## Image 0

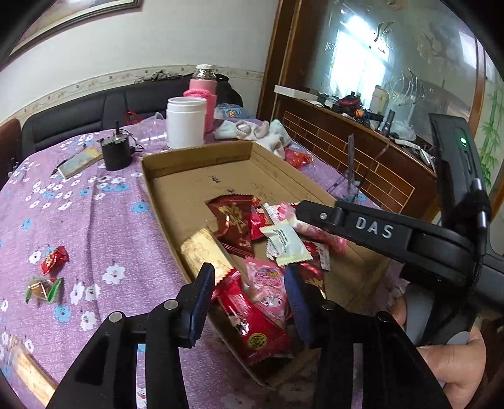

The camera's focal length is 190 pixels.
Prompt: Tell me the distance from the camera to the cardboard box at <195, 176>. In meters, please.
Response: about 0.288 m

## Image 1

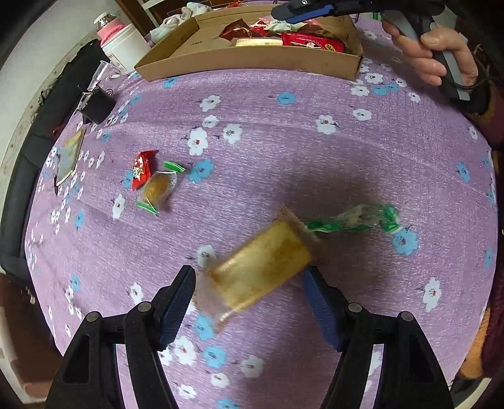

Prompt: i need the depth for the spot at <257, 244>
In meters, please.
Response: about 0.125 m

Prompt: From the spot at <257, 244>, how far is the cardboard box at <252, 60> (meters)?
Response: about 0.197 m

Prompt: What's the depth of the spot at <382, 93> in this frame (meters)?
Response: about 0.138 m

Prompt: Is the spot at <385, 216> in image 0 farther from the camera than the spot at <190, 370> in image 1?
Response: no

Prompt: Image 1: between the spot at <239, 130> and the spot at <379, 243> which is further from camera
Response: the spot at <239, 130>

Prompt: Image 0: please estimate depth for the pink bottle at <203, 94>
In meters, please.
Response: about 0.384 m

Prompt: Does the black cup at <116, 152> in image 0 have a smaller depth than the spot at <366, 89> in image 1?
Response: no

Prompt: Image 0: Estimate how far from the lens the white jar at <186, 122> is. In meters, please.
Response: about 0.331 m

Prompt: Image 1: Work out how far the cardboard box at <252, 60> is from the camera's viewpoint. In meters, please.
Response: about 0.164 m

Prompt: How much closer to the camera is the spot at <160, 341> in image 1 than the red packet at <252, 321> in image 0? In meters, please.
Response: 0.054 m

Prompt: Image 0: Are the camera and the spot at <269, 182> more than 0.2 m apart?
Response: yes

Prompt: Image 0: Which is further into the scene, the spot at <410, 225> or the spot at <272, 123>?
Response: the spot at <272, 123>

